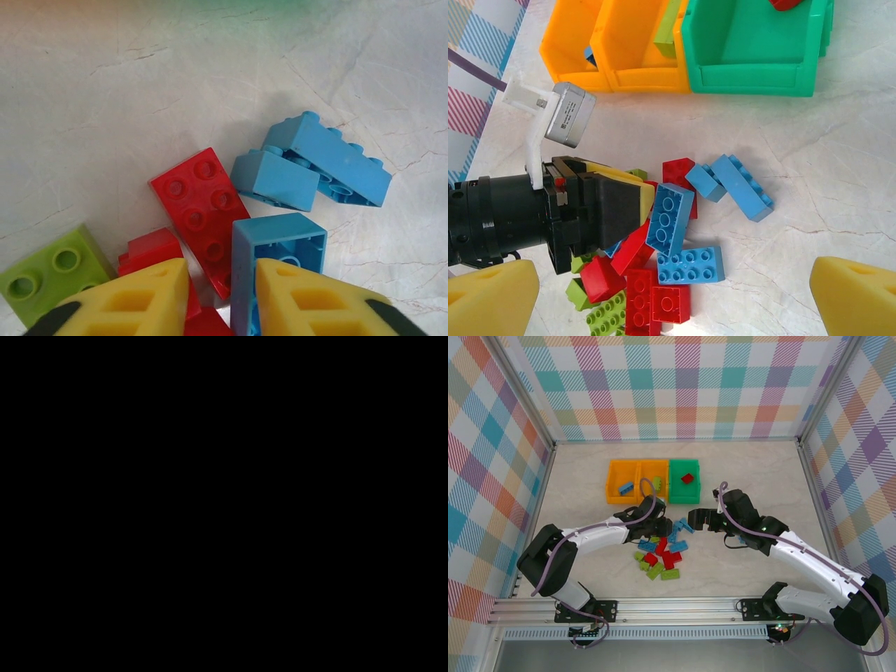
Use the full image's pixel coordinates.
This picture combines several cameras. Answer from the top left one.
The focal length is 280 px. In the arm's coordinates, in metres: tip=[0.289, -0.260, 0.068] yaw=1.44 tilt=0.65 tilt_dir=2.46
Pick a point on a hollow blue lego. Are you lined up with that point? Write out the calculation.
Hollow blue lego: pixel (280, 231)
Going straight down, the gripper lands at: (197, 255)
Error right in the picture ≈ 0.022 m
Error up in the picture ≈ 0.013 m
Picture right, in the arm's axes = (cos(yaw), sin(yaw)) = (cos(1.44), sin(1.44)) = (0.130, 0.991)
Picture up, in the arm's axes = (-sin(yaw), cos(yaw)) = (-0.991, 0.130)
Move = error right × picture right + error up × picture up = 0.022 × (0.130, 0.991) + 0.013 × (-0.991, 0.130) = (-0.010, 0.023) m
Goal = tip + move = (0.289, -0.260) + (-0.010, 0.023) = (0.279, -0.237) m
Length of the move = √((-0.010)² + 0.023²) = 0.025 m
Lined up (within 0.02 m)? 0.025 ≥ 0.02, so no
